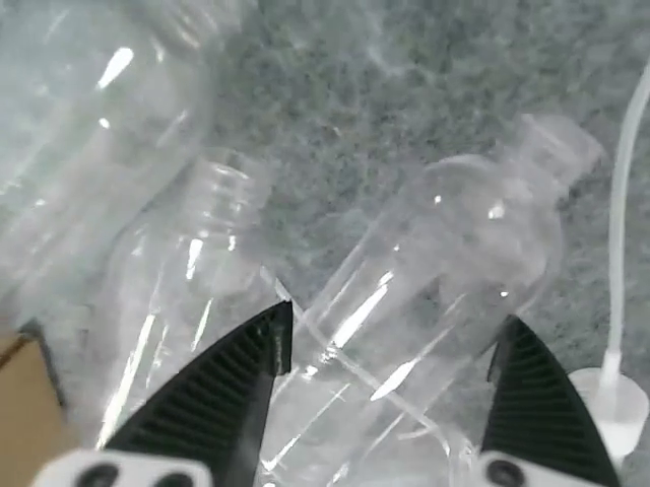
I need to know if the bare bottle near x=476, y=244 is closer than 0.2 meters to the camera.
yes
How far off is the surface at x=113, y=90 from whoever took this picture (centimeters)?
around 12.1 centimeters
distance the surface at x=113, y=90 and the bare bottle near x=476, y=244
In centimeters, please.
around 10.9 centimeters
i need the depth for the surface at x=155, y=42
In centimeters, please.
around 11.5 centimeters
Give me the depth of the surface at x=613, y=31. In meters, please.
around 0.111 meters
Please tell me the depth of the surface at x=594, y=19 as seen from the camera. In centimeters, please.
around 11.0 centimeters
